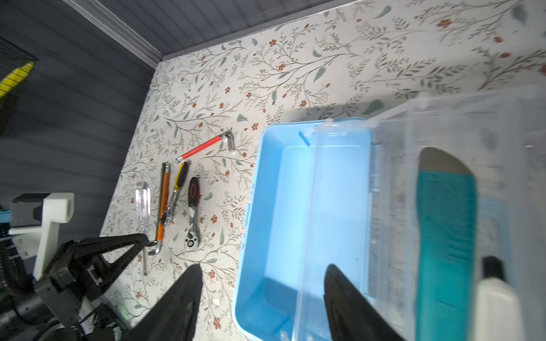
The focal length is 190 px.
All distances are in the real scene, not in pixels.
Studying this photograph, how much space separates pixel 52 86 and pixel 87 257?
1.820 ft

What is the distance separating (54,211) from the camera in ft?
0.742

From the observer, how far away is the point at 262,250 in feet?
0.996

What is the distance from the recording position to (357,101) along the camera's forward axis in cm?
31.1

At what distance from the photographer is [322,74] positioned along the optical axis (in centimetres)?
35.5

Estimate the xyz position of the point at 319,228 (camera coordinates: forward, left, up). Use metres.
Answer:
(0.290, -0.086, -0.088)

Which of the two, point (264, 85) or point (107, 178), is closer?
point (264, 85)

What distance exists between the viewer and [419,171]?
151 millimetres

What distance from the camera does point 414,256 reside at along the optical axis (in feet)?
0.475

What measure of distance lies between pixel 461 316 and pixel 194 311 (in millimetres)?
165

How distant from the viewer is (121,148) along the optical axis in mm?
679

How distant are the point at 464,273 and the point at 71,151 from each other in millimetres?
847

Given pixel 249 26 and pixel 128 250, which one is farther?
pixel 249 26

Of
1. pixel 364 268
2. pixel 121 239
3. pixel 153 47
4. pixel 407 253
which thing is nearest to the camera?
pixel 407 253

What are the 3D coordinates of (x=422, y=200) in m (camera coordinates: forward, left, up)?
(0.145, -0.121, -0.024)

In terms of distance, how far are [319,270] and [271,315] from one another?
3.58 inches

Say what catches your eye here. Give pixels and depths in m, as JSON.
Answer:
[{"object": "orange-sleeved hex key", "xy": [165, 190], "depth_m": 0.491}]

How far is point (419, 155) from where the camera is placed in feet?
0.513
